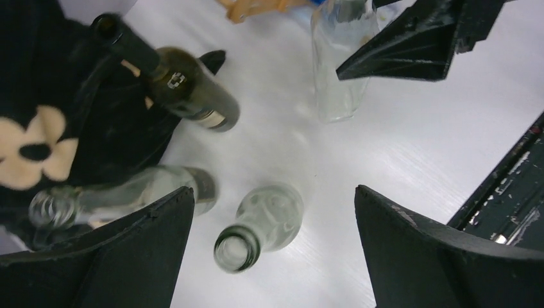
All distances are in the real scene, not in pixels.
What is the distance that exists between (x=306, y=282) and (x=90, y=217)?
0.35 metres

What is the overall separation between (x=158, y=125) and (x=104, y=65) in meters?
0.11

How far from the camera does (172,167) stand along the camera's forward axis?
1.225 feet

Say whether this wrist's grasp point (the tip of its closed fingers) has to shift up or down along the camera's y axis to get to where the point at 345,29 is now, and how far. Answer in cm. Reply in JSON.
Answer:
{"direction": "up", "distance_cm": 11.4}

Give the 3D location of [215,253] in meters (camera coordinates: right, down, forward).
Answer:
(-0.041, 0.066, 0.186)

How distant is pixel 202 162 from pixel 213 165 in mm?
23

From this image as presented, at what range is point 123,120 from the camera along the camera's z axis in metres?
0.39

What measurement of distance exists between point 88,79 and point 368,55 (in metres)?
0.32

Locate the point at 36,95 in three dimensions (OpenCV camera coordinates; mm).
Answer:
(-238, -58, 271)

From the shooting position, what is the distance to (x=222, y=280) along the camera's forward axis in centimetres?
48.1

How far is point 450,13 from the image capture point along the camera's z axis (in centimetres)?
15.3

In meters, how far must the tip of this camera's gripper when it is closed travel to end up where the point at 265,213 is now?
0.14

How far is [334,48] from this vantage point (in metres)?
0.23

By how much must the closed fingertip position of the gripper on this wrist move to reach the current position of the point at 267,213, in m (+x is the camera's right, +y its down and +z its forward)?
(-0.007, 0.041, 0.130)

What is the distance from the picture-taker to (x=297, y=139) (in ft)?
1.59

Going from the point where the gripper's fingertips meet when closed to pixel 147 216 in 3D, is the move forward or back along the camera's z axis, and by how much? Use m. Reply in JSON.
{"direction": "back", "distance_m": 0.051}

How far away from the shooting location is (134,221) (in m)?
0.09

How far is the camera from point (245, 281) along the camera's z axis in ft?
1.56

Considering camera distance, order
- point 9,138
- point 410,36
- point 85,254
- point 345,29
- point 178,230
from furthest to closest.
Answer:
point 9,138, point 345,29, point 410,36, point 178,230, point 85,254

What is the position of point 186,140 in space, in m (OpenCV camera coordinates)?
(-0.165, -0.026, 0.509)

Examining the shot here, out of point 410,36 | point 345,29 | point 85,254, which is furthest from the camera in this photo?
point 345,29

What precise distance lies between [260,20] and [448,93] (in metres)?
0.35

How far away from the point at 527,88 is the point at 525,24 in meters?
0.11

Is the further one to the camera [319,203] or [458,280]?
[319,203]

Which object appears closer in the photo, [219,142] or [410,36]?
[410,36]

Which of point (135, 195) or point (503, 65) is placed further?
point (503, 65)

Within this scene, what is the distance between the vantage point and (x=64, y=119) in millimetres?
294
